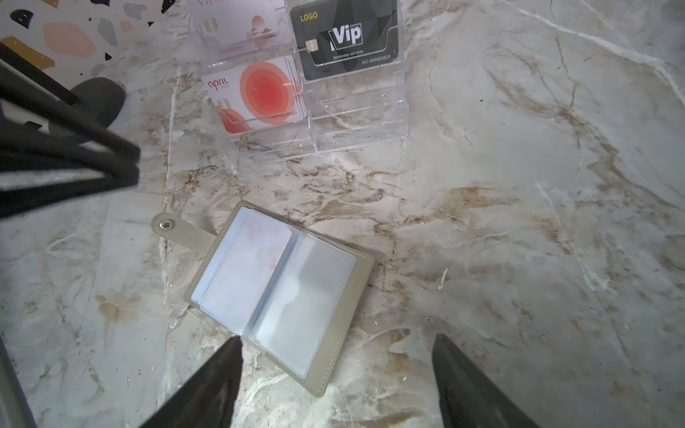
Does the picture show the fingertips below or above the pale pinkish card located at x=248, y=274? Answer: below
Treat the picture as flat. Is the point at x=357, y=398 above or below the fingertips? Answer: below
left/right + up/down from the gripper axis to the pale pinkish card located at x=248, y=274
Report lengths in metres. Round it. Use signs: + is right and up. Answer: (-0.08, -0.06)
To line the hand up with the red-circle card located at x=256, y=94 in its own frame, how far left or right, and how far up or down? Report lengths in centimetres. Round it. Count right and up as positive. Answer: (-8, 8)
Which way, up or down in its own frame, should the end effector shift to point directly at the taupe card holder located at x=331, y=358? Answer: down
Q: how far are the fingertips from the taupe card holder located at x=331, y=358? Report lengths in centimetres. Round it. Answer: 10
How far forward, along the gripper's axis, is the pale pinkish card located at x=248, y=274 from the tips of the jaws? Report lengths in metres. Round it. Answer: 0.11
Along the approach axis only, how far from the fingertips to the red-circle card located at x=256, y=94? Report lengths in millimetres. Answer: 201
